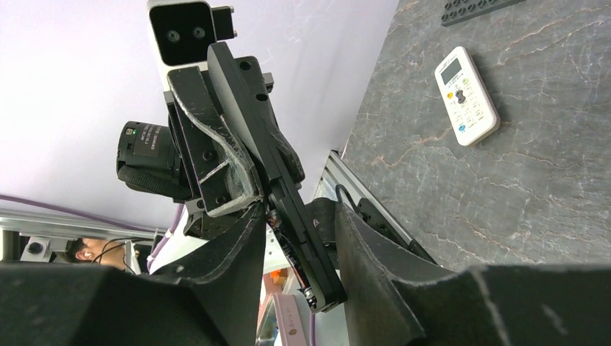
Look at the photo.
After going 38 cm forward, am I still short of the remote control at (474, 117)? no
To center the gripper on the remote control at (474, 117), go left or right? right
